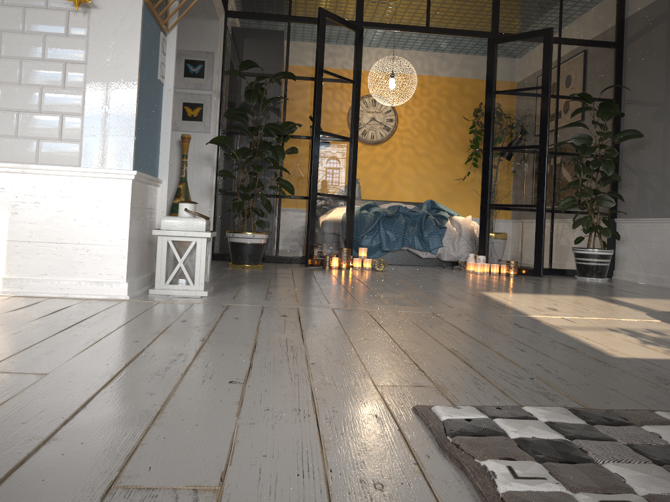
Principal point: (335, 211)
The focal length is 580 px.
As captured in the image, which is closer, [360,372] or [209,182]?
[360,372]

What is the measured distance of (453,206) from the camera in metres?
8.40

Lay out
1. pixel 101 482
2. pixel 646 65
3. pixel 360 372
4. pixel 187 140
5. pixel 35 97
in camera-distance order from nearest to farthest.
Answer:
pixel 101 482 → pixel 360 372 → pixel 35 97 → pixel 187 140 → pixel 646 65

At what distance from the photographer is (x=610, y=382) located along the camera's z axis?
5.18 ft

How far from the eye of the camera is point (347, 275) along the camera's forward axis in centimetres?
455

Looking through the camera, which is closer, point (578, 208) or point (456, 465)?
point (456, 465)

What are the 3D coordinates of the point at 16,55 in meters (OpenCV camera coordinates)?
(-1.45, -0.71, 2.63)

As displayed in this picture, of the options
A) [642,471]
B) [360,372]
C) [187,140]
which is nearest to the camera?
[642,471]

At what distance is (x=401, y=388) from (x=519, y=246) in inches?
170

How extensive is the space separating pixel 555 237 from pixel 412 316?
3.65m

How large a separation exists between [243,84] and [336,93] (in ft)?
3.01

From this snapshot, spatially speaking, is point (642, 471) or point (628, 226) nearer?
point (642, 471)

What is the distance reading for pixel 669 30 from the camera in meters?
5.16

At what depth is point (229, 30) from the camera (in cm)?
552

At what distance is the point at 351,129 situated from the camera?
217 inches

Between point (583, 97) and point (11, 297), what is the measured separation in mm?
4858

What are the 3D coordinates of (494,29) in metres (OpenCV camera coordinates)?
(1.58, -1.81, 5.74)

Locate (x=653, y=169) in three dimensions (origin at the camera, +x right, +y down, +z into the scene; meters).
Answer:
(2.90, -0.38, 5.27)

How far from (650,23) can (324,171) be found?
11.1 feet

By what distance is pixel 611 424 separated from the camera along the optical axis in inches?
45.9

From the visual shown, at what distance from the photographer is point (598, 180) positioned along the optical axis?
19.1 ft

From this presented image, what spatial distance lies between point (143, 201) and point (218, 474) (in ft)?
7.34

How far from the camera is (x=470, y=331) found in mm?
2269
